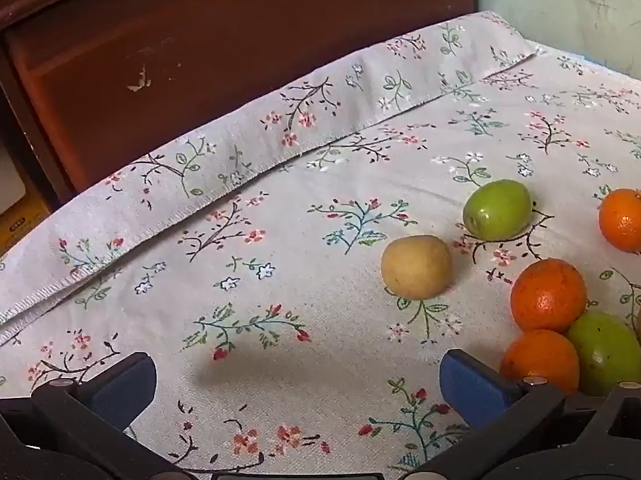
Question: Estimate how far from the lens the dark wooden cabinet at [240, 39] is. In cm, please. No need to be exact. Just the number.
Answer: 26

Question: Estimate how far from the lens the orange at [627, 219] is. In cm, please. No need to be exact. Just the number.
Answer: 16

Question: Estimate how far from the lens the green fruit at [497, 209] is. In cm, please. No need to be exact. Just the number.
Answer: 18

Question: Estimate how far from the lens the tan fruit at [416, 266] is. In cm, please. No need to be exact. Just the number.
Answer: 17

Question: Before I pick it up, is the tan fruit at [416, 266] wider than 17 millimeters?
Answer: Yes.

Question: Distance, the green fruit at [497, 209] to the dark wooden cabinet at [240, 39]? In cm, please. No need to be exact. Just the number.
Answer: 19

